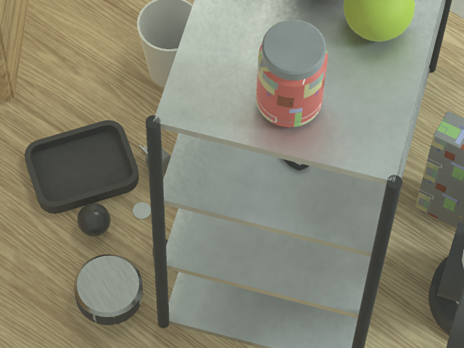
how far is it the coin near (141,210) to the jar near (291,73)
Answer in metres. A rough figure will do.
0.7 metres
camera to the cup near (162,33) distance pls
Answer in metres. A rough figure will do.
2.2 metres
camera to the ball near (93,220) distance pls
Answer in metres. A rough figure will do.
2.1 metres
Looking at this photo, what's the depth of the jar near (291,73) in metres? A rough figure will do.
1.6 metres
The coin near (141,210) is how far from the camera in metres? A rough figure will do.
2.2 metres
